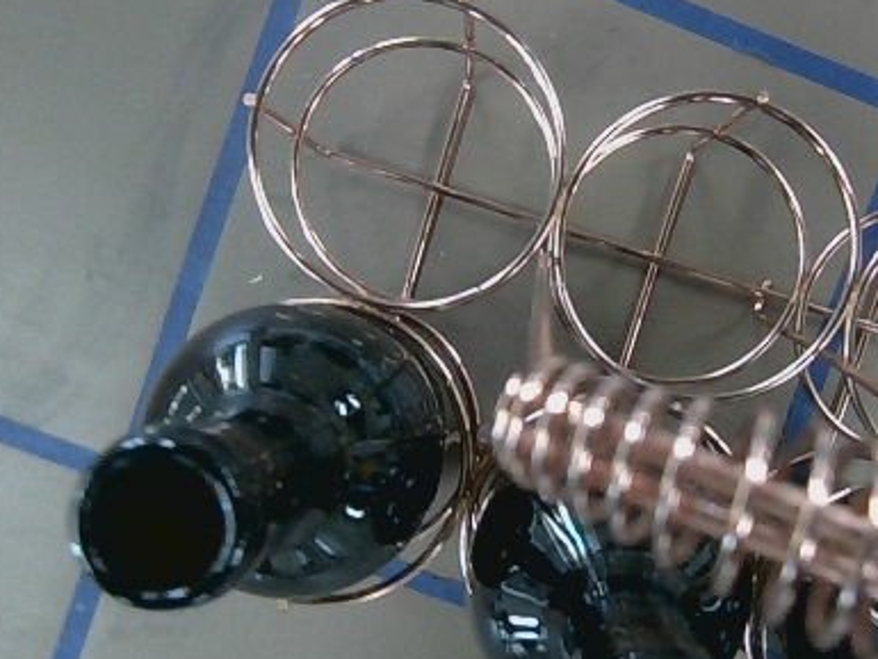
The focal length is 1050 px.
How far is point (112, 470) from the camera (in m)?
0.16
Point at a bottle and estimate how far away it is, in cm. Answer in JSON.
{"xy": [302, 450], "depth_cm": 19.8}
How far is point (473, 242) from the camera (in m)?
0.40
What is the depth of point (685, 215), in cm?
40.5
